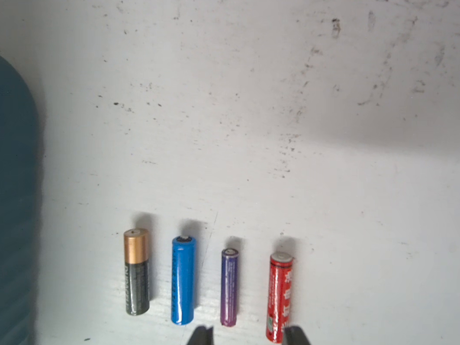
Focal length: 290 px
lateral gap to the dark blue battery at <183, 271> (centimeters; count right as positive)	-3.3
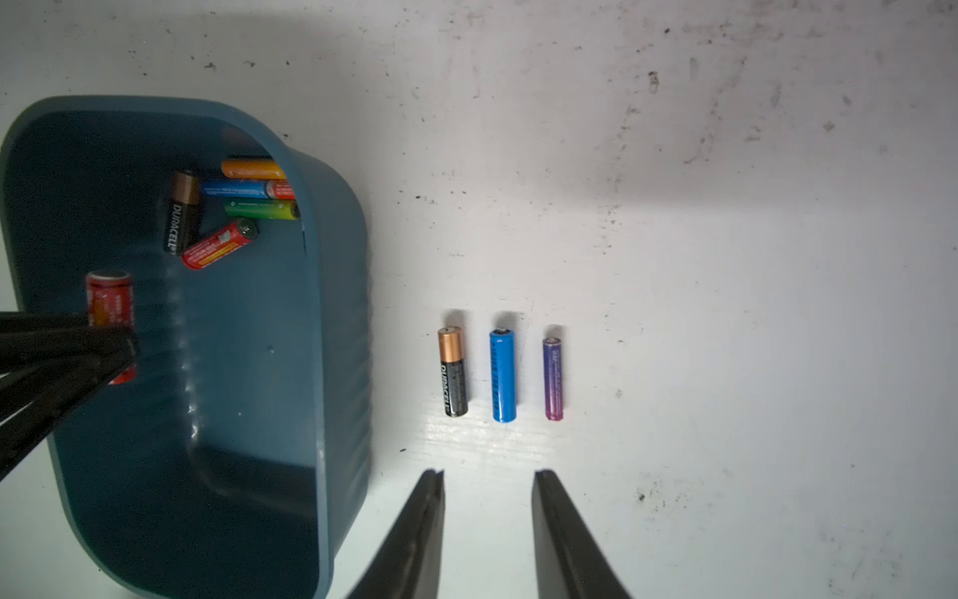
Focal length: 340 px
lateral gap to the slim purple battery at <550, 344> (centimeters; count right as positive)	+3.7
